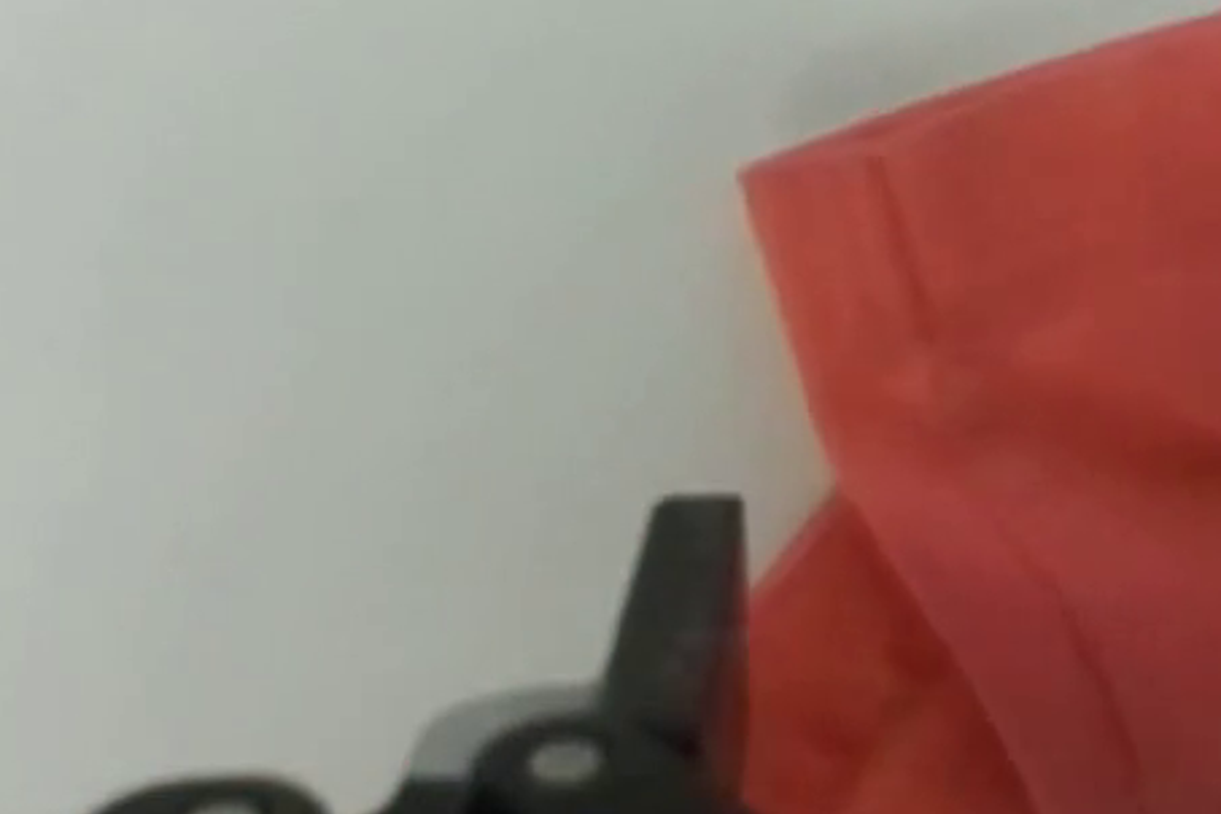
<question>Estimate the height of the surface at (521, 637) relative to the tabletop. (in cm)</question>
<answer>0.0 cm</answer>
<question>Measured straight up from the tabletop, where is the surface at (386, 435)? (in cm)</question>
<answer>0.0 cm</answer>
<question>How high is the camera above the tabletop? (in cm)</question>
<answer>19.2 cm</answer>
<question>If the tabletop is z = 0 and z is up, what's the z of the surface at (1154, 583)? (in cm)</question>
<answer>2.2 cm</answer>
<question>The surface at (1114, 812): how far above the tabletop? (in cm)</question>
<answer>2.6 cm</answer>
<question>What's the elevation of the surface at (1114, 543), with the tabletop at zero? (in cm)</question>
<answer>2.1 cm</answer>
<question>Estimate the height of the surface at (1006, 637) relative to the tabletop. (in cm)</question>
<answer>2.3 cm</answer>
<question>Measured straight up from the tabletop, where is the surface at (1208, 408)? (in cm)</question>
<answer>1.9 cm</answer>
